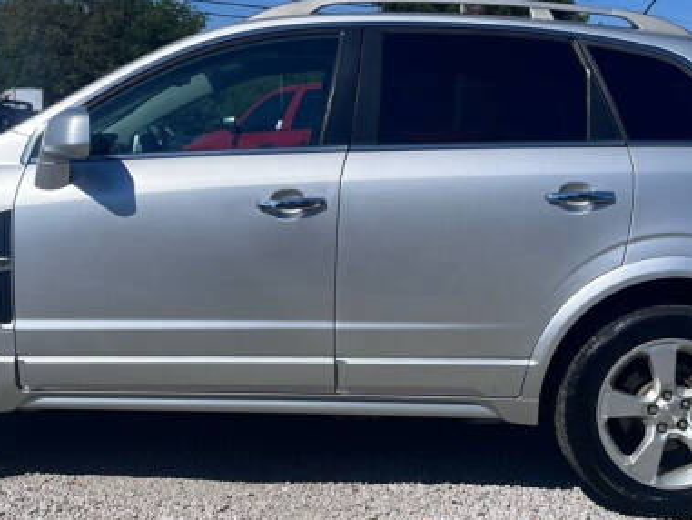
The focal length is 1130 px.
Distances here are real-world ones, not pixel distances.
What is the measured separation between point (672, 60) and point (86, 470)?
2845 millimetres

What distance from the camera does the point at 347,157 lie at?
13.9 feet

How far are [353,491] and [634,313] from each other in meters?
1.28

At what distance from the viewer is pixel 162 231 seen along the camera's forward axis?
4132 mm

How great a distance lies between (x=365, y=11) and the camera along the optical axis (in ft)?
15.0

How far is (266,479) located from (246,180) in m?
1.26

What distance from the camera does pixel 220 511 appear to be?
4.22 metres

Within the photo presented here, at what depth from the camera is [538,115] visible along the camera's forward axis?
4.37 meters

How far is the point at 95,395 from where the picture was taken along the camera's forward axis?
426 cm

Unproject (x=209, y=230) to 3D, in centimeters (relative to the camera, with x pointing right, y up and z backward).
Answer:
(-50, 11, -413)

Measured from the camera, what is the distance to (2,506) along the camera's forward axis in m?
4.15

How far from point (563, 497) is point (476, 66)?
5.64 ft

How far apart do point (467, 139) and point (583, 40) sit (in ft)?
2.10

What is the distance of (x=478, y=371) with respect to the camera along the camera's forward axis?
14.0 feet

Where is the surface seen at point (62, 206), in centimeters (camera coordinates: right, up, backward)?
(-105, 20, -414)

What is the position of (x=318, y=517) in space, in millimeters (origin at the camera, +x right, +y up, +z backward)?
(-103, -944, -4229)

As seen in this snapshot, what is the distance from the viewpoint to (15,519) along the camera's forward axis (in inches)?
159

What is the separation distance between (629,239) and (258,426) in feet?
6.65
